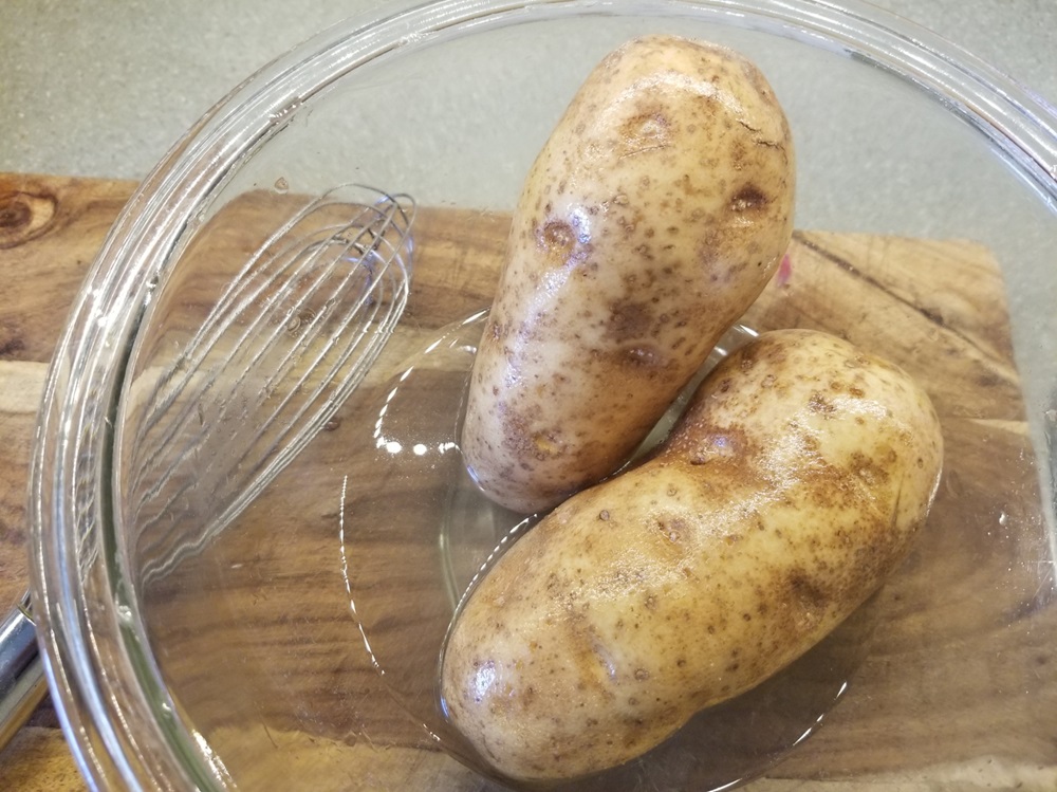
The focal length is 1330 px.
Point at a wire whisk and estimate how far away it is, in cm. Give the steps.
Pixel: (264, 369)
Opposite edges: (134, 540), (397, 195)
Size in the image = sqrt((397 - 134)^2 + (540 - 195)^2) = 434 px
Real size: about 12.5 cm
Depth = focal length * real size / size in the image = 1330 * 12.5 / 434 = 38.3 cm
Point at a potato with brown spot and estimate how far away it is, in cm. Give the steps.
Pixel: (696, 558)
Opposite edges: (471, 740), (915, 385)
Size in the image = sqrt((915 - 471)^2 + (740 - 385)^2) = 568 px
Real size: about 13.5 cm
Depth = focal length * real size / size in the image = 1330 * 13.5 / 568 = 31.6 cm
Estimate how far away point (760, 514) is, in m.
0.311
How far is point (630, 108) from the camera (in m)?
0.303
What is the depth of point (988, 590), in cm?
36.8
